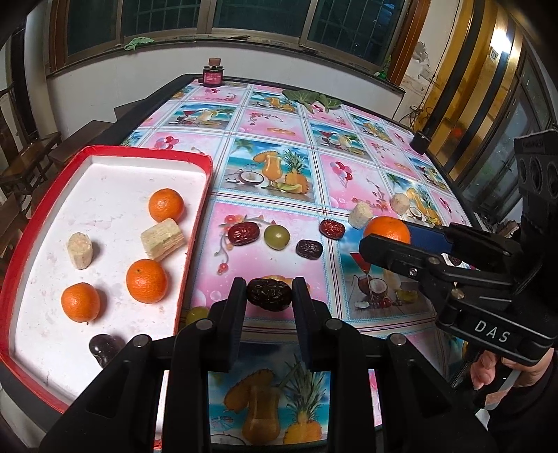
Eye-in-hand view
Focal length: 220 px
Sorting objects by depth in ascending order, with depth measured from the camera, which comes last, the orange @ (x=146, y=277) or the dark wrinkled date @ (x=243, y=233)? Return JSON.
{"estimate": "the dark wrinkled date"}
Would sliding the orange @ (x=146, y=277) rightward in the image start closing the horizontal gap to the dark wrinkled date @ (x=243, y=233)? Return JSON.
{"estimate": "yes"}
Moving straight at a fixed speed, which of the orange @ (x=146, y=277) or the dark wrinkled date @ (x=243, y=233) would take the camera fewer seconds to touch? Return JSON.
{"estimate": "the orange"}
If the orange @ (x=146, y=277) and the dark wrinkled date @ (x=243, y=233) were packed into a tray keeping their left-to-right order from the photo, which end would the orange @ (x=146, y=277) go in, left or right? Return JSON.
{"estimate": "left"}
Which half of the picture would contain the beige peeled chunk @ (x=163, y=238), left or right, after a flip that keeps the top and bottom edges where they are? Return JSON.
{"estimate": "right"}
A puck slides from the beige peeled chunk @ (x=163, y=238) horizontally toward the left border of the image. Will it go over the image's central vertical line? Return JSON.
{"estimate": "no"}
